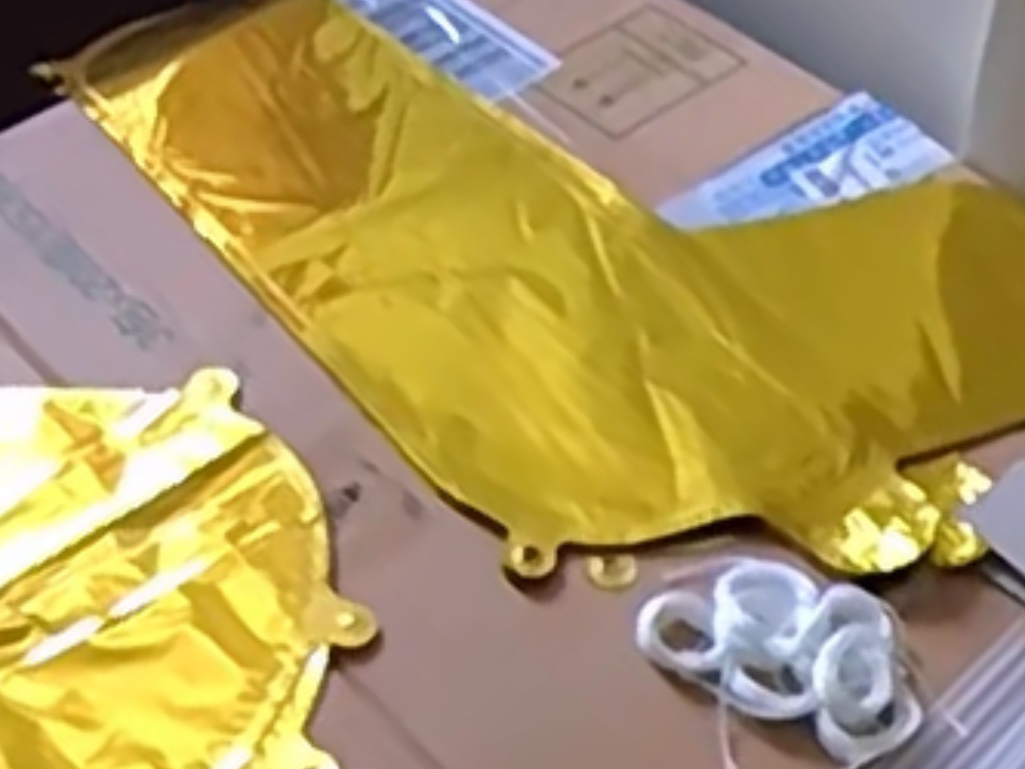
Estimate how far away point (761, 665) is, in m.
0.513
